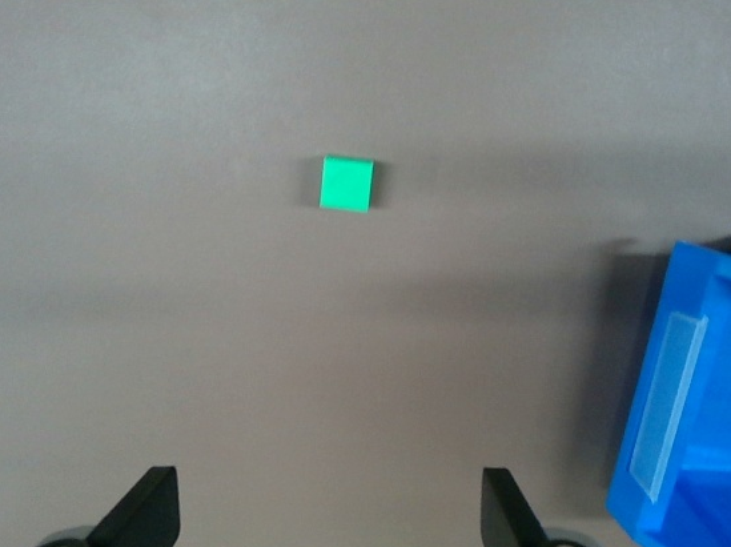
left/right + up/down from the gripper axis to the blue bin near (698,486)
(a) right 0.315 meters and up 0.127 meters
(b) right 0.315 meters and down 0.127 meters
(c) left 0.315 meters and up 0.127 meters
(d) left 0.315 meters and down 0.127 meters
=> b
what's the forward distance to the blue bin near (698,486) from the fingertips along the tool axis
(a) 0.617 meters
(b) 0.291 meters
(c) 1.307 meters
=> b
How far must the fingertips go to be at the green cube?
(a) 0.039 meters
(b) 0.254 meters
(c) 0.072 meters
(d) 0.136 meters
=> b
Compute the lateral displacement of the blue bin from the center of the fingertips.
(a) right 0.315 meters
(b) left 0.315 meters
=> a
